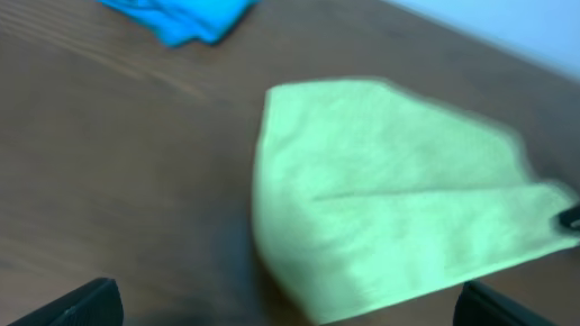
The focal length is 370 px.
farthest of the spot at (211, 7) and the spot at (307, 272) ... The spot at (211, 7)
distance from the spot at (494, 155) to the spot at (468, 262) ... 172 mm
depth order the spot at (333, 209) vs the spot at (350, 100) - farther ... The spot at (350, 100)
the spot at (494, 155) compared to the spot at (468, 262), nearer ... The spot at (468, 262)
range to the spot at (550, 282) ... 344 mm
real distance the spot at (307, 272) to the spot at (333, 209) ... 57 mm
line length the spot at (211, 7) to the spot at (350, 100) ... 174 mm
